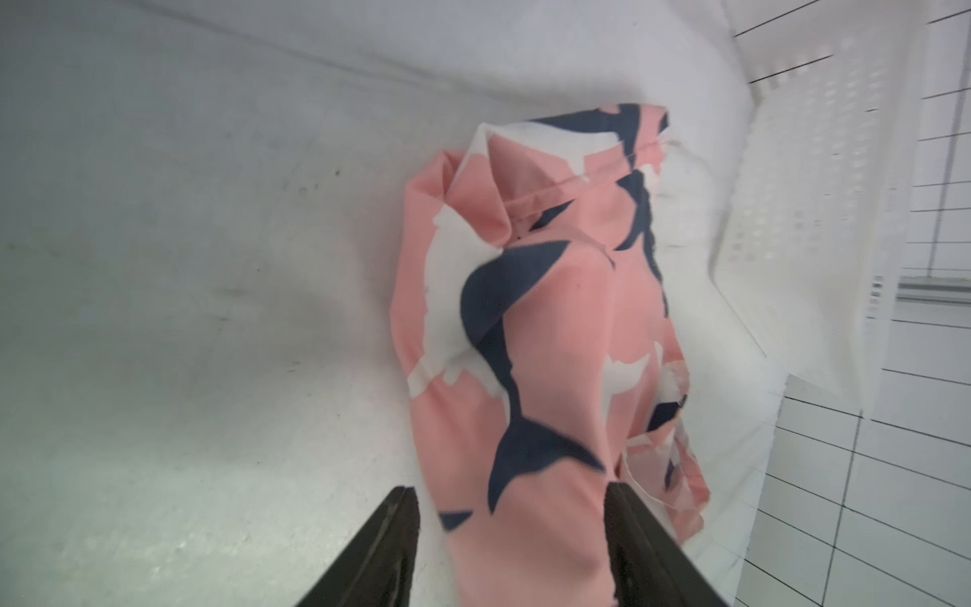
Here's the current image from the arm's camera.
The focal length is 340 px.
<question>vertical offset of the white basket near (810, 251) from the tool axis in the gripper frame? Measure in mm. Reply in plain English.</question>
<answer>The gripper-frame vertical offset from the gripper line to the white basket near (810, 251) comes out to 9mm up.</answer>
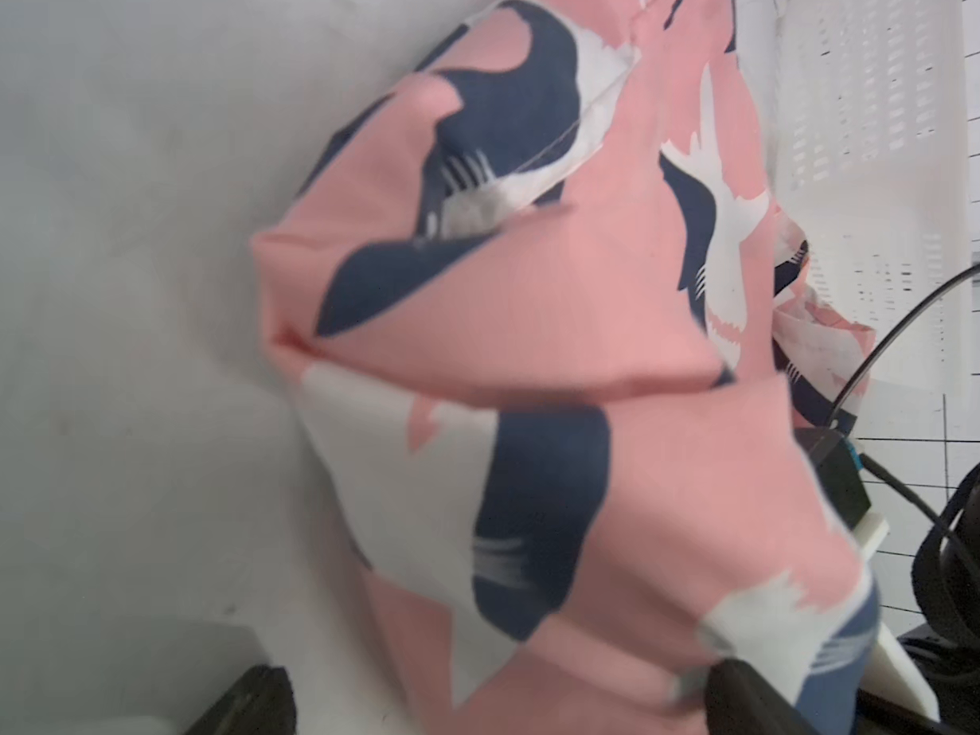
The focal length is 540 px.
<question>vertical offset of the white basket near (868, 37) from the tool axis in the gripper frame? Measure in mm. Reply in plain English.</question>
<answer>The gripper-frame vertical offset from the gripper line to the white basket near (868, 37) comes out to 115mm up.</answer>
